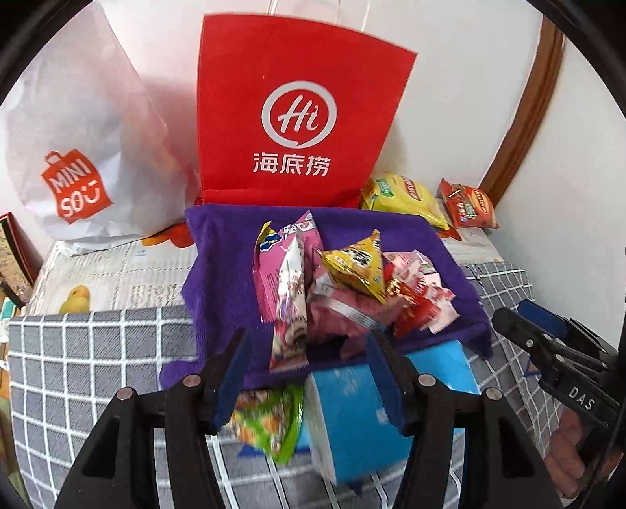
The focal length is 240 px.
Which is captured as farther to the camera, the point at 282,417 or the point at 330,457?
the point at 282,417

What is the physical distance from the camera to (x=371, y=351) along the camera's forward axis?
0.102 meters

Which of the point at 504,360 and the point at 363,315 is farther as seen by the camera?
the point at 504,360

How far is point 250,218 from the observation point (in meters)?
0.291

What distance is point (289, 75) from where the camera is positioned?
0.654 ft

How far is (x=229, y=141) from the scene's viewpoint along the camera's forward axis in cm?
24.2

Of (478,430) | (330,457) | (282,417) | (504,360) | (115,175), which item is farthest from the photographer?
(504,360)

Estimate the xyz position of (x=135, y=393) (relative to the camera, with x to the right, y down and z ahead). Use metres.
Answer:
(-0.061, 0.046, 0.056)

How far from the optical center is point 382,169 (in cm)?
46.1

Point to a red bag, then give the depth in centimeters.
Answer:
(301, 112), 23.7 centimeters

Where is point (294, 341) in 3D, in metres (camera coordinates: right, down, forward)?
(-0.016, 0.072, 0.192)

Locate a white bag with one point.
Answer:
(89, 156)

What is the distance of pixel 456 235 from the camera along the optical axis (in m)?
0.440

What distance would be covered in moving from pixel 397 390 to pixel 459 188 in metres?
0.561

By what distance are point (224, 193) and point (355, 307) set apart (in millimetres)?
217

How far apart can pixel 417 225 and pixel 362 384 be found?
0.285 metres

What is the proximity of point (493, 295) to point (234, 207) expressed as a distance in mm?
439

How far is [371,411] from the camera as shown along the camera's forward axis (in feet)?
0.458

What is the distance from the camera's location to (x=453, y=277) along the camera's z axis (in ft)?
0.994
